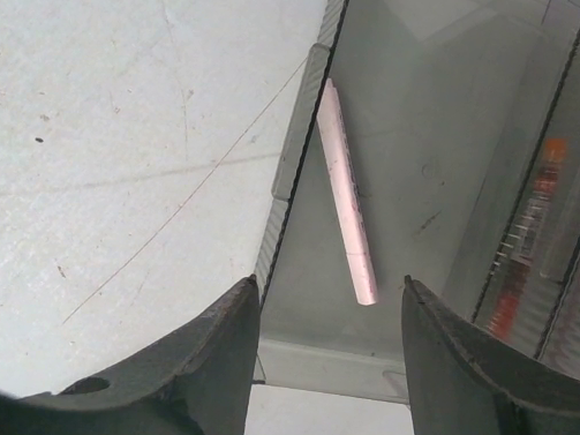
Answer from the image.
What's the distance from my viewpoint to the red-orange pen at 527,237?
223 mm.

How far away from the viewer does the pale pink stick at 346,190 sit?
264 mm.

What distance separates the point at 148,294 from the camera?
270 mm.

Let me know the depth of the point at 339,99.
271 mm.

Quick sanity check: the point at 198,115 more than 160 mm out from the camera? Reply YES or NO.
YES.

